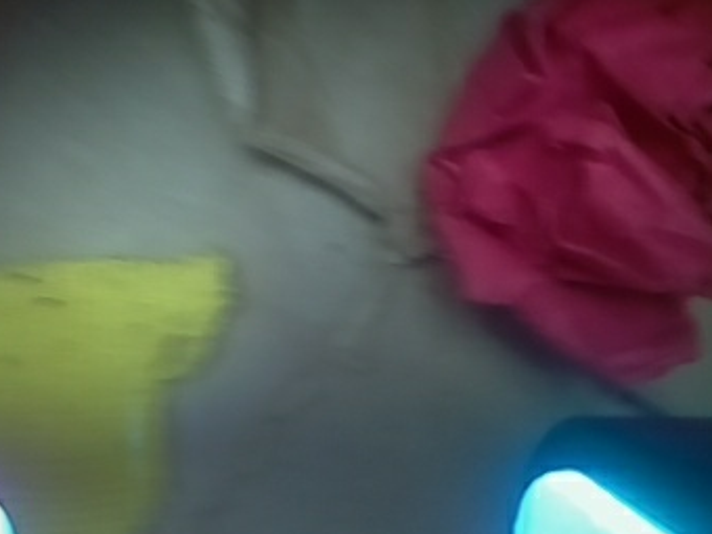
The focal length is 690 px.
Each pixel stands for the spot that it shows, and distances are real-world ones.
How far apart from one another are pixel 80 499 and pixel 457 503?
67 millimetres

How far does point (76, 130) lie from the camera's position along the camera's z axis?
0.12 metres

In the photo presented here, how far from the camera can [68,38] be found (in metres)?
0.12

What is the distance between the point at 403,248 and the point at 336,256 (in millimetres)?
13

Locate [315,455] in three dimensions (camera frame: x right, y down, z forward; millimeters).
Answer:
(-7, 34, 126)

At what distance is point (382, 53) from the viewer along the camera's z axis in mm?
132

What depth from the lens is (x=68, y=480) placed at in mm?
112

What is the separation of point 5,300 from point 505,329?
0.297 ft

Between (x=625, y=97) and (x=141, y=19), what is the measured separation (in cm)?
8.3

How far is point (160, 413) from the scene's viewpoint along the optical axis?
0.12 meters

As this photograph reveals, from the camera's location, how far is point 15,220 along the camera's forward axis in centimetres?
11.2

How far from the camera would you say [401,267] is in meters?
0.13

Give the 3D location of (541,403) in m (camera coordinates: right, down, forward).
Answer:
(0.034, 0.025, 0.134)

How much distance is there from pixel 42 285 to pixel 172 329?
0.02m

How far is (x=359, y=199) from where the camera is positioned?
131 mm

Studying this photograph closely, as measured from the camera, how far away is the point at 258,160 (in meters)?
0.13

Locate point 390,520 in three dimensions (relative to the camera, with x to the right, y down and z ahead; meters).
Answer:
(0.006, 0.045, 0.127)

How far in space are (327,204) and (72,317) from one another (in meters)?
0.05
